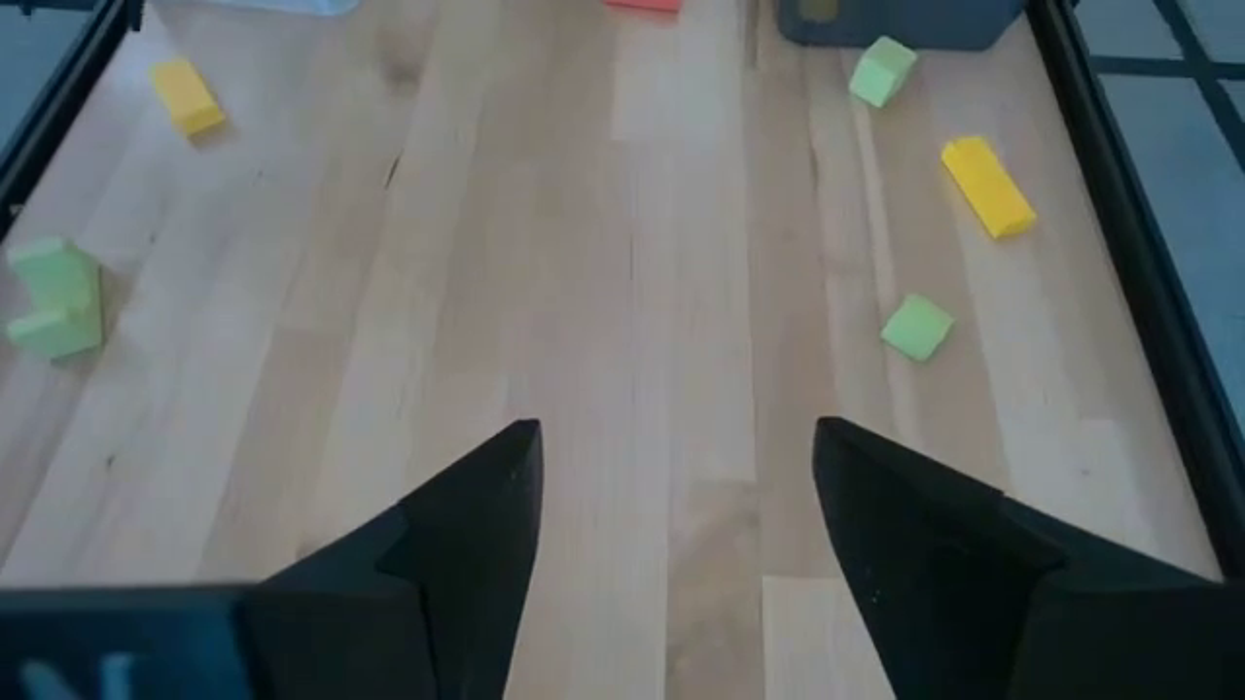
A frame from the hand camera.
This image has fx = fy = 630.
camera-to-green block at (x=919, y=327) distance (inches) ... 14.7
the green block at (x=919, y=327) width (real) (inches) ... 1.2
